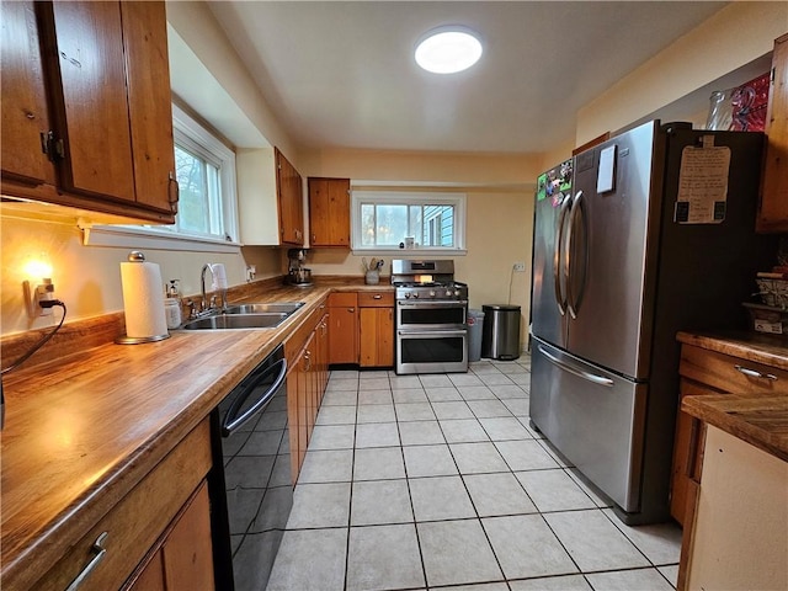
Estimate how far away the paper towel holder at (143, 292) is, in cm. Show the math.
Opposite edges: (139, 251), (139, 344)
Physical size ≈ 34.9 cm
Apparent size = 344 − 251 = 93 px
Focal length ≈ 330 px
Distance = focal length × physical size / apparent size = 330 × 34.9 / 93 = 123.8 cm
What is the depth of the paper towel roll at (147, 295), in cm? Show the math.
Opposite edges: (140, 262), (147, 338)
Physical size ≈ 28.9 cm
Apparent size = √((147 − 140)² + (338 − 262)²) = 76 px
Distance = focal length × physical size / apparent size = 330 × 28.9 / 76 = 125.5 cm
